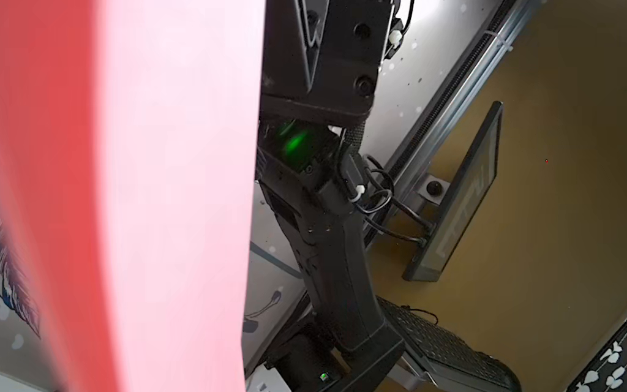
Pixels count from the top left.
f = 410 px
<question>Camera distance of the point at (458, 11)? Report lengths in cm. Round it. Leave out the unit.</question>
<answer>69</answer>
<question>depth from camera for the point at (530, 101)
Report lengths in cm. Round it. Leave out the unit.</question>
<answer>84</answer>
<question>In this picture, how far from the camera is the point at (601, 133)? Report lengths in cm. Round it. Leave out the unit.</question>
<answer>92</answer>
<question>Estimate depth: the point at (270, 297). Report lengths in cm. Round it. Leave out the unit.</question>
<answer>72</answer>
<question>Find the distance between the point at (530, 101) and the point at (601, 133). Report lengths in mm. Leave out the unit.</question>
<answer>174</answer>
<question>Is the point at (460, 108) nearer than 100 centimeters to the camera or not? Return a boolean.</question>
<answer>True</answer>
